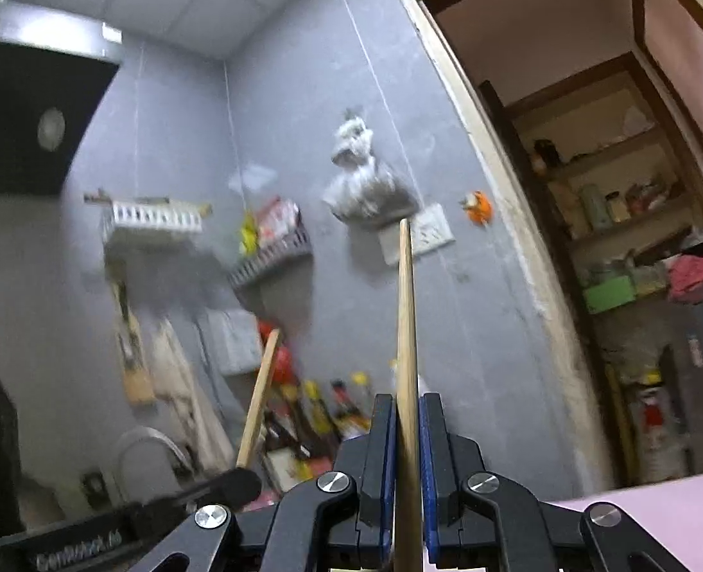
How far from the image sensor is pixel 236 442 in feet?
3.07

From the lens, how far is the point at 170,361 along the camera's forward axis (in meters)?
0.86

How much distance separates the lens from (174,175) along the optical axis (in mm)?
1089

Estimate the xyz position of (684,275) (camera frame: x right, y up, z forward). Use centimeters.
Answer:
(141.9, 6.5, 125.6)

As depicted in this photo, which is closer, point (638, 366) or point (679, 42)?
point (679, 42)

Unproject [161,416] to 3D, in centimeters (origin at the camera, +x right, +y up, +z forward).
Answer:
(-45.4, -29.4, 81.5)

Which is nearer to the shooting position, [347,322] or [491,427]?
[491,427]

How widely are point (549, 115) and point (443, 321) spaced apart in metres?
1.71

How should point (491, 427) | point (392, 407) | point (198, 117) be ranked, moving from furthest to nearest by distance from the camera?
point (198, 117), point (491, 427), point (392, 407)

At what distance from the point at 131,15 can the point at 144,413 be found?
131.3 cm

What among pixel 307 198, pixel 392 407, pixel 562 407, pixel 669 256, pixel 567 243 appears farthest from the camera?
pixel 567 243

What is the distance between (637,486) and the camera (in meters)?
1.26

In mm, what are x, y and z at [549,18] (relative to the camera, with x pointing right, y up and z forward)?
(983, 1439, 1541)

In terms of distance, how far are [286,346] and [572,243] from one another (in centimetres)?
149.8

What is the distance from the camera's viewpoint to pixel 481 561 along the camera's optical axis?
2.50 inches

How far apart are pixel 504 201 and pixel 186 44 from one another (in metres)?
1.35

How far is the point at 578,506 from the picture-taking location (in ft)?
1.19

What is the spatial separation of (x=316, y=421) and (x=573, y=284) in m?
1.22

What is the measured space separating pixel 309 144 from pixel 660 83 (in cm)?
175.4

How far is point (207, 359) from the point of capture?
0.98 m

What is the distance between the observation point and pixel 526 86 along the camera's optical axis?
1818 millimetres

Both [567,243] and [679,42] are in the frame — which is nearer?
[679,42]

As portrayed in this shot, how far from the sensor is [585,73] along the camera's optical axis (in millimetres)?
1618
